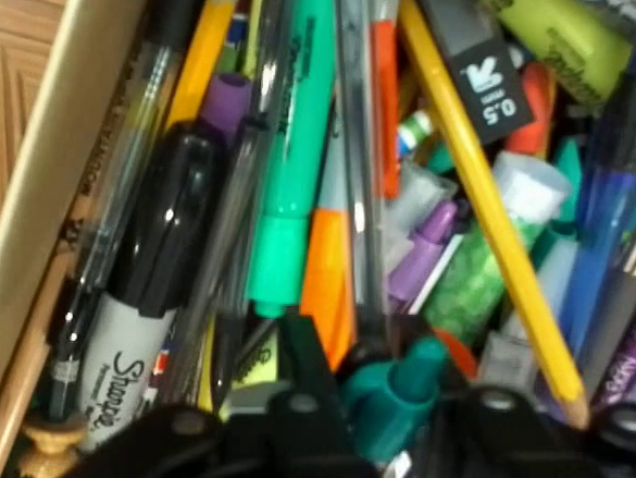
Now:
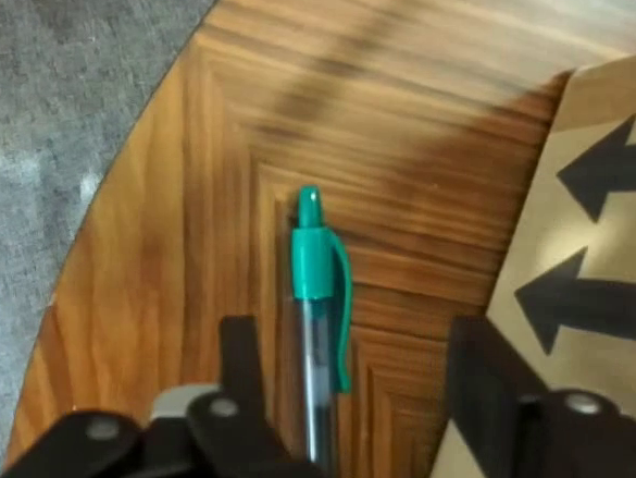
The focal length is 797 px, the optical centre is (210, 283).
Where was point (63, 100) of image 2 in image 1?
out of view
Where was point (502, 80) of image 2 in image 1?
out of view
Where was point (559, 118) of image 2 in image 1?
out of view
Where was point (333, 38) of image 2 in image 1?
out of view
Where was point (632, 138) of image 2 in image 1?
out of view
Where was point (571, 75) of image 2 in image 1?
out of view
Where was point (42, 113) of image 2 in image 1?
out of view
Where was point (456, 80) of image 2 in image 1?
out of view
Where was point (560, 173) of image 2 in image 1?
out of view
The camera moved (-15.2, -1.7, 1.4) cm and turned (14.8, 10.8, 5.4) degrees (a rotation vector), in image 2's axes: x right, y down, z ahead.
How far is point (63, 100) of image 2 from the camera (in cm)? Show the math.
In image 1: out of view, so can't triangulate
Depth by eye ≈ 66.8 cm
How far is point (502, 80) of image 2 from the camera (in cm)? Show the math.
In image 1: out of view, so can't triangulate
Depth by eye ≈ 22.2 cm
